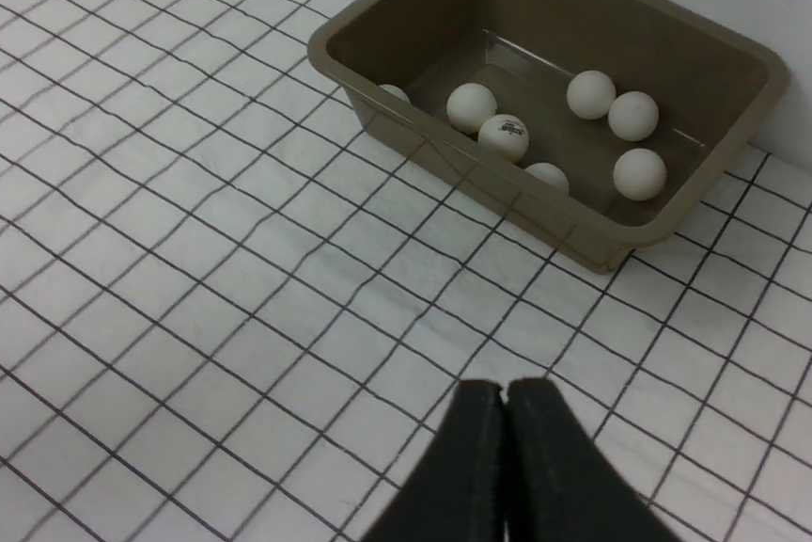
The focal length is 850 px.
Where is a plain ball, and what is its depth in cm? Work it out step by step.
Position in the image: (640, 170)
Edge pixels: (613, 175), (666, 175)
Apparent span = 666 - 613 = 53 px
Real span ≈ 4.0 cm
Depth = focal length × real span / apparent span = 850 × 4.0 / 53 = 64.2 cm
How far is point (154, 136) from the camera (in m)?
0.703
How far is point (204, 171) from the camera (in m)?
0.680
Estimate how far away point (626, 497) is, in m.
0.084
